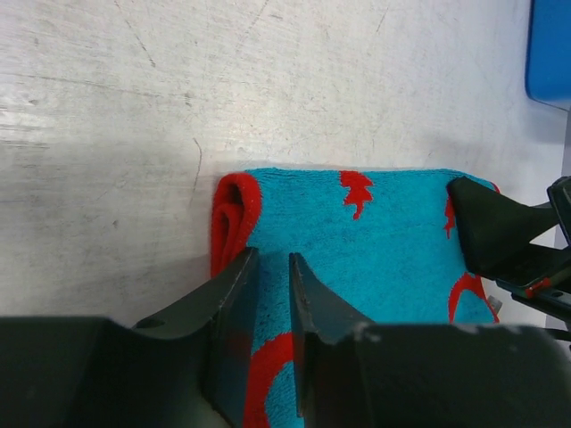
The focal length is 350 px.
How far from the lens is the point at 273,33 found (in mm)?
155

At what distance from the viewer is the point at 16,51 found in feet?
0.324

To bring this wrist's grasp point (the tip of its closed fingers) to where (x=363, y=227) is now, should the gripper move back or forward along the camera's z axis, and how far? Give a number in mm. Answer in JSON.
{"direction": "forward", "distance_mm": 45}

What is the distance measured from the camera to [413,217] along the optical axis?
229 mm

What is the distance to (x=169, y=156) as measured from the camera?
13.0 centimetres

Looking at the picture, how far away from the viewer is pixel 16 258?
10.4 centimetres

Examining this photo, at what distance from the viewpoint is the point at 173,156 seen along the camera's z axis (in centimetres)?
13.1

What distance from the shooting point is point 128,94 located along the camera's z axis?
119 millimetres

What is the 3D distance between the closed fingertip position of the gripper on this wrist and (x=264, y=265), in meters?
0.005

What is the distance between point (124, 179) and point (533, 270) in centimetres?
27.6

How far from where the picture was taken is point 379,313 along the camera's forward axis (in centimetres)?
20.9

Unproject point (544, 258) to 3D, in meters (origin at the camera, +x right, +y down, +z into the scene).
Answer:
(0.194, 0.030, 0.257)

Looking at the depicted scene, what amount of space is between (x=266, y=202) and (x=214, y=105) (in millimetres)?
45

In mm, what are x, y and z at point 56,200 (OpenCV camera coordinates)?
(-71, -6, 109)

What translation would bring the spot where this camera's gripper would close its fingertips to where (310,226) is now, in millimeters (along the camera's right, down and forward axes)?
(18, -13, 19)

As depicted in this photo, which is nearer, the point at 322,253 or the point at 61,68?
the point at 61,68

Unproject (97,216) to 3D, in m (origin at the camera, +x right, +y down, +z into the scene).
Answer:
(-0.062, -0.001, 0.117)

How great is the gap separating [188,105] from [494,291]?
0.365 metres

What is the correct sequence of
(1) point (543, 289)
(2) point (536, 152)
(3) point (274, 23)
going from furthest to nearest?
1. (2) point (536, 152)
2. (1) point (543, 289)
3. (3) point (274, 23)

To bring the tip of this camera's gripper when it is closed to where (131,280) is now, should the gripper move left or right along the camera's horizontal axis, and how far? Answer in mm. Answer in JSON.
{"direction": "left", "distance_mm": 50}

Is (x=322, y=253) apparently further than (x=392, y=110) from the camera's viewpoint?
No

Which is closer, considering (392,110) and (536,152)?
(392,110)

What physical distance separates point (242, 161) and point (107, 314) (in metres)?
0.078

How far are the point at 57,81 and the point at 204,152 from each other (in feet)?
0.173

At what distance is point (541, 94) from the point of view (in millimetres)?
359

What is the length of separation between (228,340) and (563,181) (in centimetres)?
18.9

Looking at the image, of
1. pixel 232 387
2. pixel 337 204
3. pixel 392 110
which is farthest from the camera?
pixel 392 110
